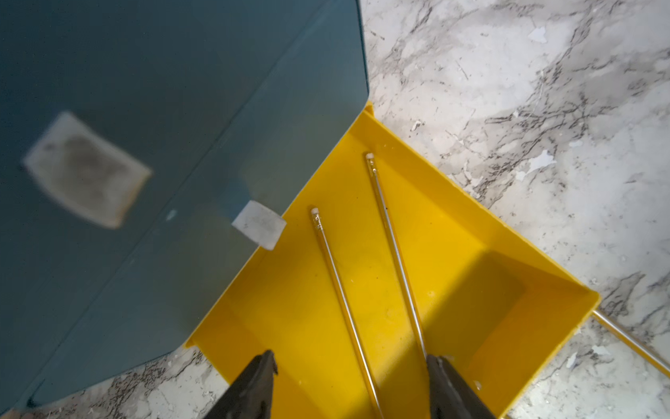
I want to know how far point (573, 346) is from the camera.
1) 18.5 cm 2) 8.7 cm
1
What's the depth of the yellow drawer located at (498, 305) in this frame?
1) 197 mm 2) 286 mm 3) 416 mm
1
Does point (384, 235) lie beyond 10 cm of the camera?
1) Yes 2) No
1
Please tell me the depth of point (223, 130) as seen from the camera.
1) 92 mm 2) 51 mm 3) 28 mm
1
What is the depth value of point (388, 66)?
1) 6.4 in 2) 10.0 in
2
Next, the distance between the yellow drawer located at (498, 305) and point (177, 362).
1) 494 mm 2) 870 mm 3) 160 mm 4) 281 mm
4
